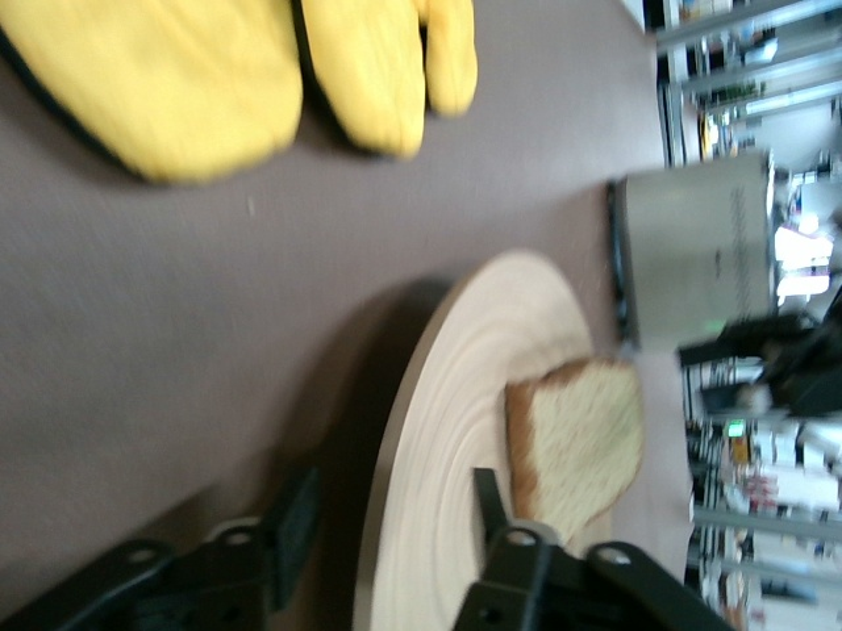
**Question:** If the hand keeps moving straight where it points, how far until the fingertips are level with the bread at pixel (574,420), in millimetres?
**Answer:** Roughly 143 millimetres.

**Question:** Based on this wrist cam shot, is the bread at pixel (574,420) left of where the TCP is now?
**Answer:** No.

